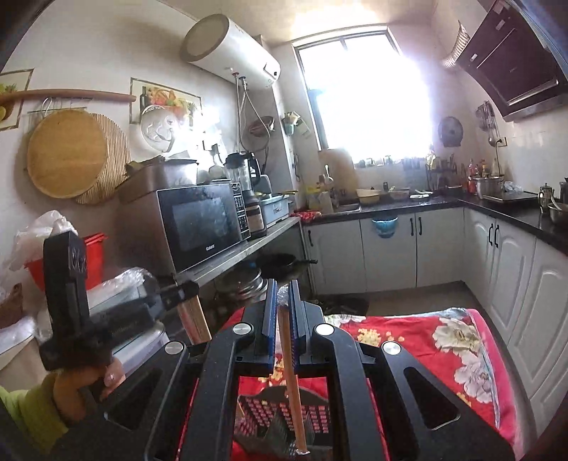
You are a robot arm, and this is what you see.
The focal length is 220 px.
Please tell me the depth of the microwave near (199, 227) as seen from the camera.
=> 70.4 cm.
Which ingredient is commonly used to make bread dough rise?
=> Yeast.
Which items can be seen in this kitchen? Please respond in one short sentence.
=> The view includes a microwave, a water heater, round boards, cabinets, a window, a patterned cloth and a black gripper.
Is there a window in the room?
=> Yes, there is.
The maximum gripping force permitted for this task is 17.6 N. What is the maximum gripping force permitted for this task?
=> 17.6 N.
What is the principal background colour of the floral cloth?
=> Red.
